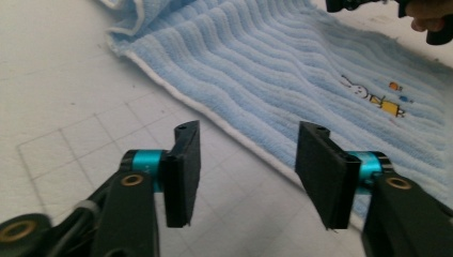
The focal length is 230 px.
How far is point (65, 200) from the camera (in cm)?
10.7
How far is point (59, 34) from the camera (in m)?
0.19
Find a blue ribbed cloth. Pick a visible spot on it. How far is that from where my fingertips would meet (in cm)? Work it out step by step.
Where the fingertips would meet: at (247, 132), depth ≈ 11.2 cm
Blue ribbed cloth: at (260, 61), depth ≈ 21.0 cm
Ahead = object depth − fingertip depth = 21.0 − 11.2 = 9.8 cm
Right of the fingertips ≈ 2.1 cm
Down from the fingertips ≈ -6.3 cm
Distance = √(ahead² + right² + down²) = √(9.8² + 2.1² + (-6.3)²) = 11.8 cm
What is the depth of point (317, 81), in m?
0.21
